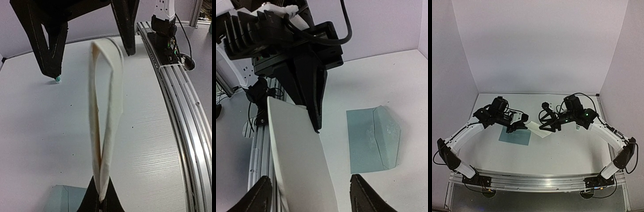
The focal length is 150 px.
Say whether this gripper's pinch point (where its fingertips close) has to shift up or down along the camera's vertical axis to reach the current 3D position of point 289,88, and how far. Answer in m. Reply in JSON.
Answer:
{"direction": "up", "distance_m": 0.071}

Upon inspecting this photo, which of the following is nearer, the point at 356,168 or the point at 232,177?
the point at 356,168

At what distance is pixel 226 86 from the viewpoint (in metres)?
0.70

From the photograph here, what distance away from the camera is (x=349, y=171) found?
394 millimetres

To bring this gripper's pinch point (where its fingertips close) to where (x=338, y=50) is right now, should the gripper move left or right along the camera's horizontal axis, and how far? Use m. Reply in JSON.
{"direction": "right", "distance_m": 0.027}

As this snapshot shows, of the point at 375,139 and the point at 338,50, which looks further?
the point at 375,139

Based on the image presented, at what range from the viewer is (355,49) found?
66.7 centimetres

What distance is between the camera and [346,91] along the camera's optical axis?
586 millimetres

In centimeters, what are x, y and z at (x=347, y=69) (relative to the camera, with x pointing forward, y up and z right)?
(66.8, 16.2, 11.6)

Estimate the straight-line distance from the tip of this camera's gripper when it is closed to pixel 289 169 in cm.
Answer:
1.8

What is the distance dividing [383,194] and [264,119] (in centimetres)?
47.7

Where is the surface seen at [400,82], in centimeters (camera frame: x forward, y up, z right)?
(55.9, 9.7, 32.0)

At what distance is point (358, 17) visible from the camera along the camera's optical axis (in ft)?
1.80

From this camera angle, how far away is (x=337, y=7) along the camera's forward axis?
511 mm

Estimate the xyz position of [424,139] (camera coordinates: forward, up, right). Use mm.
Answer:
(392, -103, 321)

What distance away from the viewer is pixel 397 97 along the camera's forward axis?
1.691 ft

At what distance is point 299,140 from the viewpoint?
12.7 centimetres

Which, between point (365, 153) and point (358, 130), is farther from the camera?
point (358, 130)

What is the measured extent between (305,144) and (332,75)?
560mm

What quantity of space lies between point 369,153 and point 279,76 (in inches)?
14.19

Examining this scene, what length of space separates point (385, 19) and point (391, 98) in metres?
0.36

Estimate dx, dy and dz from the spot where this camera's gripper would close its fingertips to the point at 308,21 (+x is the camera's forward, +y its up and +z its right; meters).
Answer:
(0.071, 0.154, -0.009)

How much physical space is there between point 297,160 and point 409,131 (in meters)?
0.43

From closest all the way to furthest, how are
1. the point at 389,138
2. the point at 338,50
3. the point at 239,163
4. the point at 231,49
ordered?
the point at 231,49
the point at 338,50
the point at 389,138
the point at 239,163

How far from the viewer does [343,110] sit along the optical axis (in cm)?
53.1

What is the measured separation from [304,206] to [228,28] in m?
0.13

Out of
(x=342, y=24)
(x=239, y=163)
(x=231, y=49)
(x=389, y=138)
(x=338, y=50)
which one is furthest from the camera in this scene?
(x=342, y=24)
